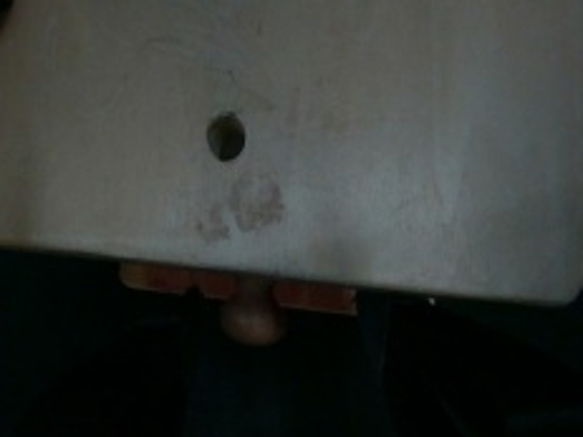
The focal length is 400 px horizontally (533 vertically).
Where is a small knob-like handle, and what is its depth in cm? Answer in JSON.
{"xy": [248, 322], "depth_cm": 13.6}
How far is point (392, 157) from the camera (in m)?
0.089
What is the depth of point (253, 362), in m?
0.197
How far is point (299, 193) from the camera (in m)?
0.091
